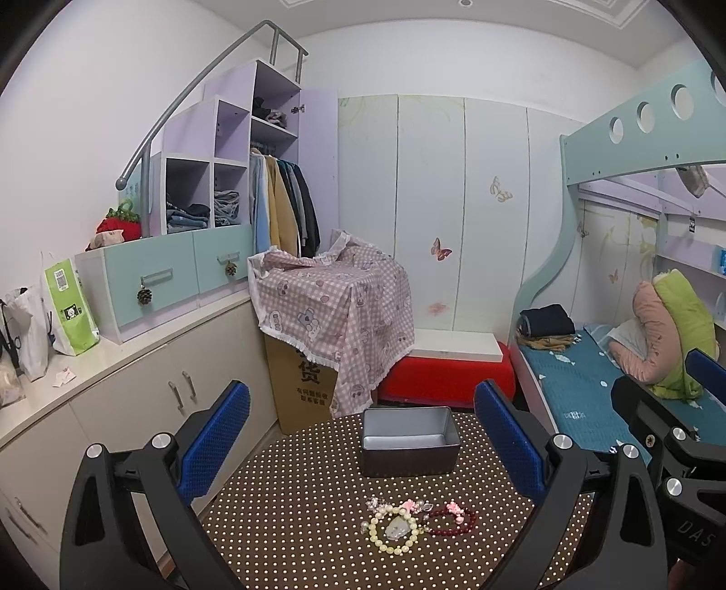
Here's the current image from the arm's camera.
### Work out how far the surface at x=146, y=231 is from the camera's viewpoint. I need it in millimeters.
711 mm

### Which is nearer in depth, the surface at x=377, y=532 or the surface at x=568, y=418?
The surface at x=377, y=532

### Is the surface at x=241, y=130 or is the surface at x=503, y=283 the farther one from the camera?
The surface at x=503, y=283

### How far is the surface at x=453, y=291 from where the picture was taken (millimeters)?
1656 mm

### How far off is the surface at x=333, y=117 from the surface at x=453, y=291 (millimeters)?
1314 mm

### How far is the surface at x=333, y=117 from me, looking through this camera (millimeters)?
1452 mm

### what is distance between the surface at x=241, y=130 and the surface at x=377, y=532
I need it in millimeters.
1523 mm

